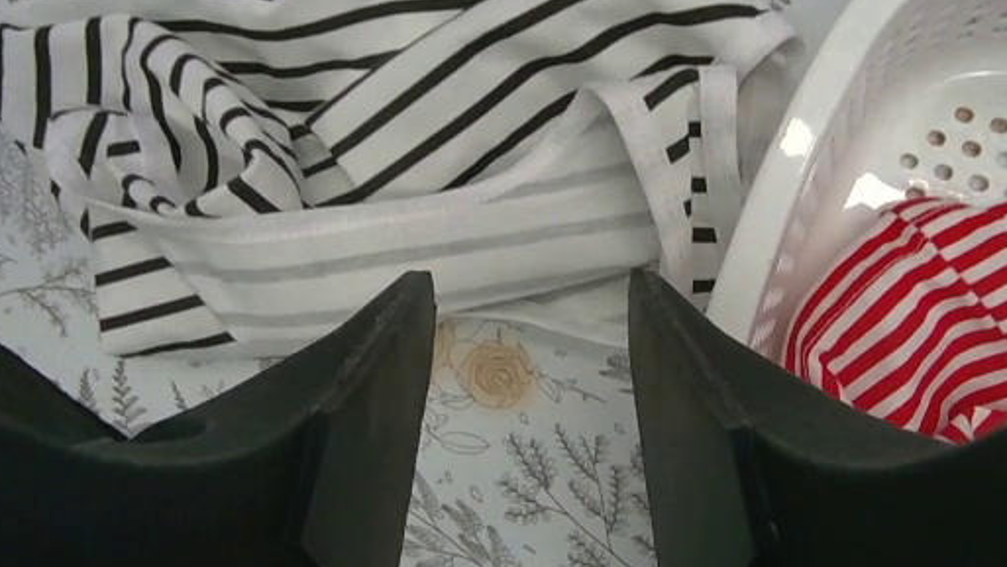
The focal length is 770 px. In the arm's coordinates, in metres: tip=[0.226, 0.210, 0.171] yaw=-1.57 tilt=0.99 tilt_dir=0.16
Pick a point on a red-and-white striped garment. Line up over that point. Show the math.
Red-and-white striped garment: pixel (968, 299)
Spot straight below the gripper: (630, 279)
Offset right in the picture ≈ 0.109 m
Offset up in the picture ≈ -0.005 m
Picture right, in the arm's axes = (cos(yaw), sin(yaw)) = (cos(-1.57), sin(-1.57)) = (0.001, -1.000)
Picture up, in the arm's axes = (-sin(yaw), cos(yaw)) = (1.000, 0.001)
Move = offset right * picture right + offset up * picture up = 0.109 * (0.001, -1.000) + (-0.005) * (1.000, 0.001) = (-0.005, -0.109) m
Goal = tip + move = (0.226, 0.210) + (-0.005, -0.109) = (0.221, 0.101) m
Length of the move = sqrt((-0.005)^2 + (-0.109)^2) = 0.109 m
Lined up before moving (within 0.02 m)? 0.109 >= 0.02, so no
